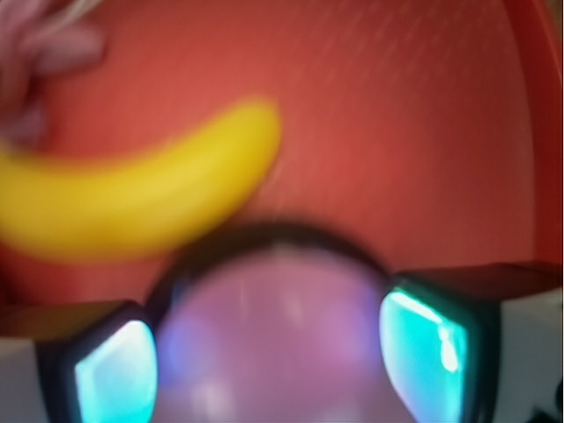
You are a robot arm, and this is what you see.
Input: What's the depth to pixel (362, 192)? I need it in inches. A rough figure will do. Say it as you would aloud.
Output: four inches
Input: What's the depth to pixel (485, 254)? I need it in inches. A rough figure will do. Say it as you would aloud.
Output: four inches
Input: What's the depth to pixel (469, 76)? I need it in inches. A rough figure will do. Say it as you would aloud.
Output: four inches
Input: What's the depth to pixel (543, 33)? I need it in inches. A rough figure will do. Say it as you would aloud.
Output: three inches
